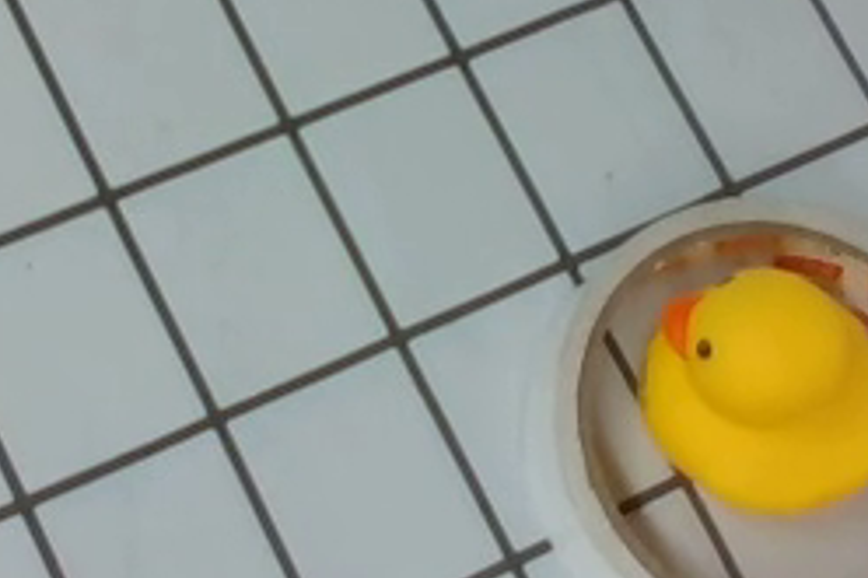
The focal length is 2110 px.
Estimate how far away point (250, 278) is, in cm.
41.2
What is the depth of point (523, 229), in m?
0.427
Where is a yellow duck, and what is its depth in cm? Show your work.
Pixel: (775, 401)
Endpoints: (695, 295), (842, 496)
Span in pixels = sqrt((842 - 695)^2 + (496 - 295)^2) = 249 px
Actual span ≈ 4.9 cm
Distance = focal length * actual span / span in pixels = 2110 * 4.9 / 249 = 41.5 cm
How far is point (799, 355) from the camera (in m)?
0.384
